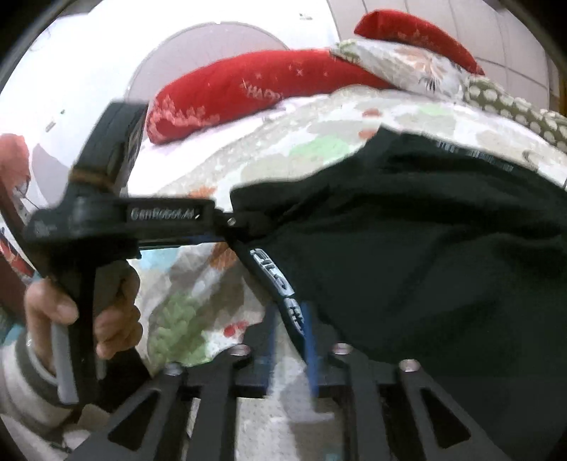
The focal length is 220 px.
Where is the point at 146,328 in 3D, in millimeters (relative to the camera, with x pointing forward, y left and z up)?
(171, 134, -74)

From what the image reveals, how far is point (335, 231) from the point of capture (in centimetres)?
16.9

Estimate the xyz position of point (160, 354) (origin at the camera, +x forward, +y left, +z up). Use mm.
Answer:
(150, 107, -89)

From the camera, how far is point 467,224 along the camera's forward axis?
0.419ft

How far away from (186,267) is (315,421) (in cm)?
17.8

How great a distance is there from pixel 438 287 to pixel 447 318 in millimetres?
23

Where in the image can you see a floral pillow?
[400, 60]

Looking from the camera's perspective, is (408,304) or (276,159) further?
(276,159)

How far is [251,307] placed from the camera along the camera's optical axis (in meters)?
0.155

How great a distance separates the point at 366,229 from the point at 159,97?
0.870 meters

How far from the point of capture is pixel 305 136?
1.135ft

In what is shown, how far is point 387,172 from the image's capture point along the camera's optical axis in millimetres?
195

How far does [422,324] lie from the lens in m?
0.108

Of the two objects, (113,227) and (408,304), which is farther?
(408,304)

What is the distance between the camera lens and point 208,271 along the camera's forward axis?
0.191 meters

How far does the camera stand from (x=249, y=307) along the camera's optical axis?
0.155 m

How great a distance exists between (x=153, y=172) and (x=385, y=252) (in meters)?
0.637

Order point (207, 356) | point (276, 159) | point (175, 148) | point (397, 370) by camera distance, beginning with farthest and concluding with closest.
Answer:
point (175, 148) > point (276, 159) > point (207, 356) > point (397, 370)

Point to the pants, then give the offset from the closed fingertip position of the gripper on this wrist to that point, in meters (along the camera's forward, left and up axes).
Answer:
(425,248), offset (0.003, -0.099, 0.039)
